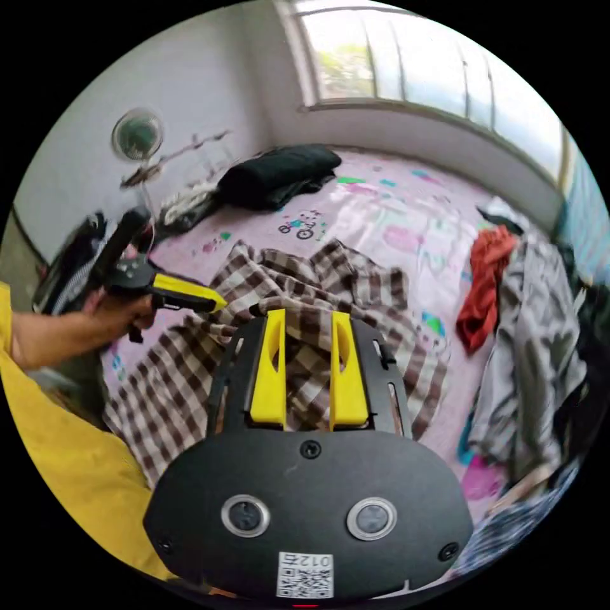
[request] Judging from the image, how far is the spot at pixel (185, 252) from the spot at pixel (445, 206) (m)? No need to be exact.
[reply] 1.12 m.
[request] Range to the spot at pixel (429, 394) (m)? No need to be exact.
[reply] 0.24 m.
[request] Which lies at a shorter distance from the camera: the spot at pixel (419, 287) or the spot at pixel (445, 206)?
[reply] The spot at pixel (419, 287).
